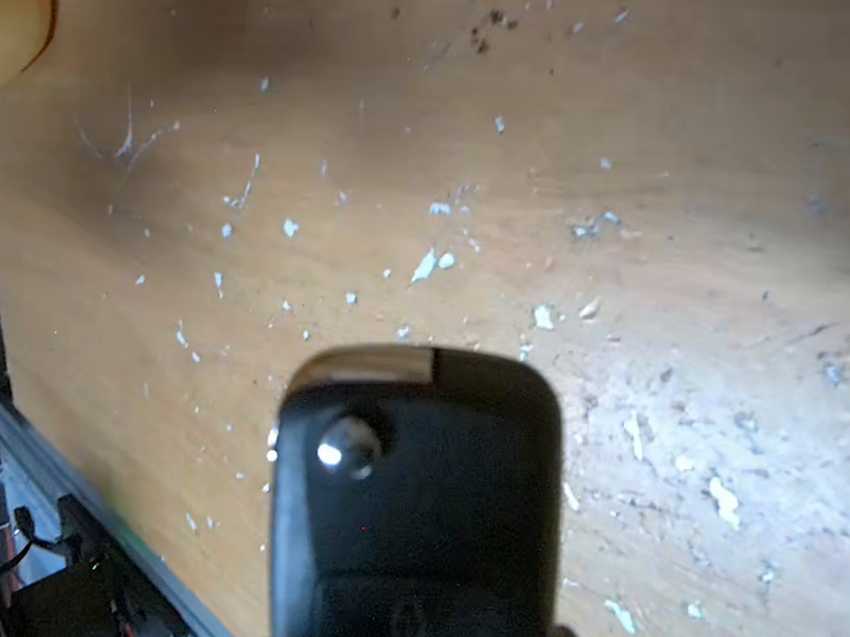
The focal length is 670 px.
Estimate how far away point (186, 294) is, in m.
0.35
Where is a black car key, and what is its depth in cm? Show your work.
Pixel: (419, 436)
Opposite edges: (271, 592), (554, 597)
Size in the image = sqrt((554 - 271)**2 + (597 - 592)**2) = 283 px
Physical size ~ 3.1 cm
Depth = focal length * physical size / size in the image = 670 * 3.1 / 283 = 7.3 cm
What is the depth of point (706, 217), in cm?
15.1
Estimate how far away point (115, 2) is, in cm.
34.1
